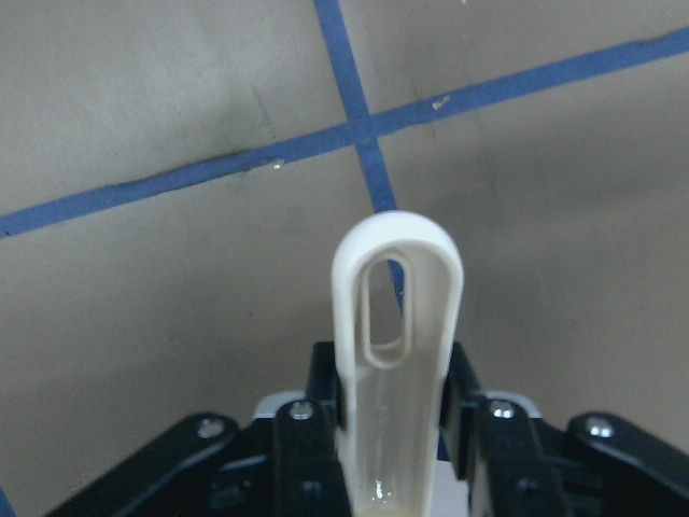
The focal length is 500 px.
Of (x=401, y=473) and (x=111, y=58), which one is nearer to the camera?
(x=401, y=473)

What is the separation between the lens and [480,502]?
89 millimetres

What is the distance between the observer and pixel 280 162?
8.65 inches

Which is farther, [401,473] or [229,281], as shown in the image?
[229,281]

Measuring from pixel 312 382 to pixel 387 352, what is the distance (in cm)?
3.3

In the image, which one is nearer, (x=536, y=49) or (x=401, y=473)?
(x=401, y=473)

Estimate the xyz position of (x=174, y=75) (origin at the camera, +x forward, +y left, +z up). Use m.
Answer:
(0.215, 0.075, 0.079)

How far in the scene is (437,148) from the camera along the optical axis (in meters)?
0.217

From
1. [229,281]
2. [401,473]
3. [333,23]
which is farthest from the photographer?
[229,281]

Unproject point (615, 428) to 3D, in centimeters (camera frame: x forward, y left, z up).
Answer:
(10.3, -5.5, -3.5)

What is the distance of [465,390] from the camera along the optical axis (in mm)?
126

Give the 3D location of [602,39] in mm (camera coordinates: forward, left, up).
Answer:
(209, -107, 92)

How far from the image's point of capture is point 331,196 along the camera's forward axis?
0.729 feet

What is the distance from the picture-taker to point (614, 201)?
221 millimetres

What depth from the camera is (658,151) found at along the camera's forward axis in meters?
0.217

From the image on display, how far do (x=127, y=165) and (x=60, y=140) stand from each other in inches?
1.25

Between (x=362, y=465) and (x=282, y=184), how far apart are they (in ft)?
0.397

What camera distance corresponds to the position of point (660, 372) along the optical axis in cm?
23.8

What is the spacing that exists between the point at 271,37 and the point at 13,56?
11.4cm

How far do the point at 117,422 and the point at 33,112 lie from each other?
0.496ft

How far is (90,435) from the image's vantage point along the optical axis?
9.80 inches

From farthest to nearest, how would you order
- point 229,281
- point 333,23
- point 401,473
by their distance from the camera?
point 229,281 → point 333,23 → point 401,473

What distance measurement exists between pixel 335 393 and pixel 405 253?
0.040 metres
